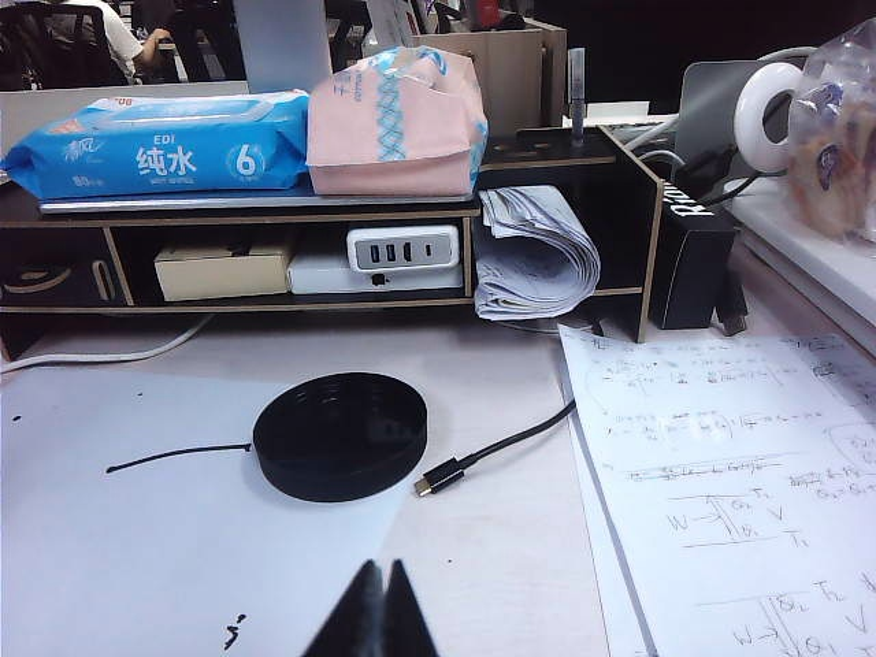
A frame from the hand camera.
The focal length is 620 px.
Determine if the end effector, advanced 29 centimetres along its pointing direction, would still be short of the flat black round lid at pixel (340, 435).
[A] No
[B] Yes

A

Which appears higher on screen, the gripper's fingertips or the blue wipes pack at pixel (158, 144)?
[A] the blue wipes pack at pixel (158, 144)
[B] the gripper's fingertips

A

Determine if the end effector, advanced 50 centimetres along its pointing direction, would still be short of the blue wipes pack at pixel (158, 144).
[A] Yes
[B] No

B

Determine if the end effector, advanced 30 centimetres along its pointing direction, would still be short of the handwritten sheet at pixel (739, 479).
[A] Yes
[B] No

B

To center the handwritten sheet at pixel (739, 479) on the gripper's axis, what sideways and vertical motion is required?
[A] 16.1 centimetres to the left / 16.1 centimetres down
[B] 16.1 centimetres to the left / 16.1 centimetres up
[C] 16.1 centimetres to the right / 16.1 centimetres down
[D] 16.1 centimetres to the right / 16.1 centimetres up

C

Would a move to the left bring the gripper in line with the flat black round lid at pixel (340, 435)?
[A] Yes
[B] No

A

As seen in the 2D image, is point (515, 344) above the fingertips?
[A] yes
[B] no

A

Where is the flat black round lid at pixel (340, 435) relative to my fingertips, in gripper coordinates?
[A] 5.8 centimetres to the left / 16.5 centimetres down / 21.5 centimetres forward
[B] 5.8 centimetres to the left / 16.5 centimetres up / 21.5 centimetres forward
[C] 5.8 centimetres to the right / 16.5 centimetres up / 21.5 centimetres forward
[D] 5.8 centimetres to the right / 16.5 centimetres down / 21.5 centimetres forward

A

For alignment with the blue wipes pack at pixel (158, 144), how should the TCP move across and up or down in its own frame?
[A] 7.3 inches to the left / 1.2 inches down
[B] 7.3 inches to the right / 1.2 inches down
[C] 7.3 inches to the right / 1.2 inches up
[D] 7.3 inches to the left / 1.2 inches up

A

